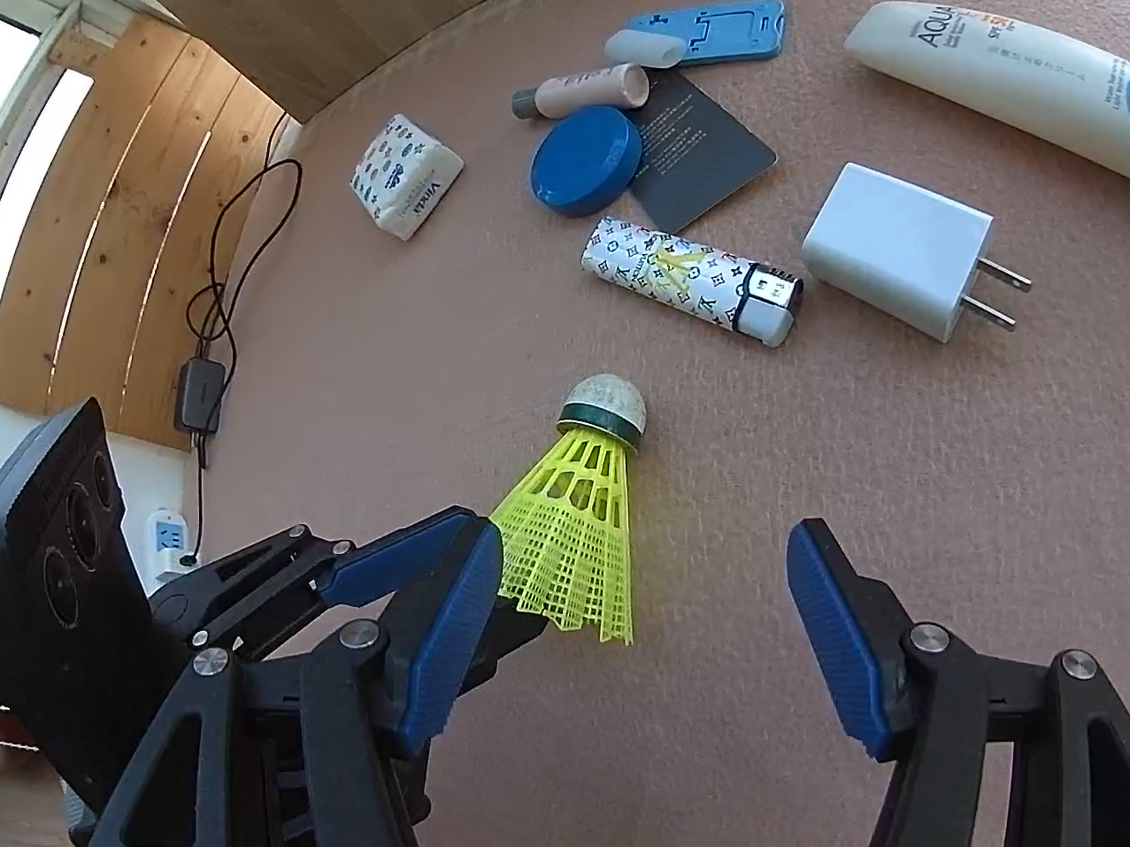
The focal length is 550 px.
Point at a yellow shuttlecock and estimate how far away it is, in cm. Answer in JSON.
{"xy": [563, 520], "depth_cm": 14.5}
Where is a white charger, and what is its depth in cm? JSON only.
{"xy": [887, 241], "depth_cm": 13.2}
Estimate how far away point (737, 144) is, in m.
0.181
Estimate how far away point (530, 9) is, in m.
0.288
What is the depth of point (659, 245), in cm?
18.1
